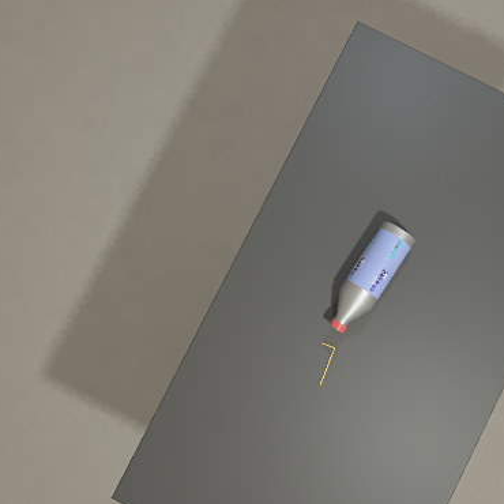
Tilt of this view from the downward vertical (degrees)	6°
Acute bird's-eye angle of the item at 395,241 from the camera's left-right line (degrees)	56°
